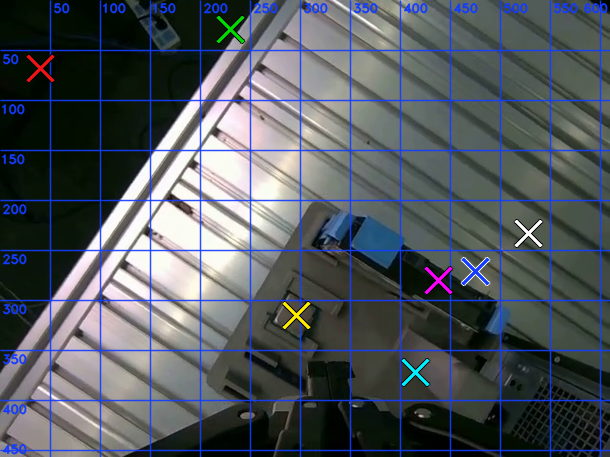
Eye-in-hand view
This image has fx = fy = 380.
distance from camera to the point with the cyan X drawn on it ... 31 cm
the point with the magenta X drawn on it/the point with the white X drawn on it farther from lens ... The point with the white X drawn on it
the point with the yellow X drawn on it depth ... 36 cm
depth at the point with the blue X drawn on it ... 38 cm
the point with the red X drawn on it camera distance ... 119 cm
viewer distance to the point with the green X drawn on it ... 124 cm
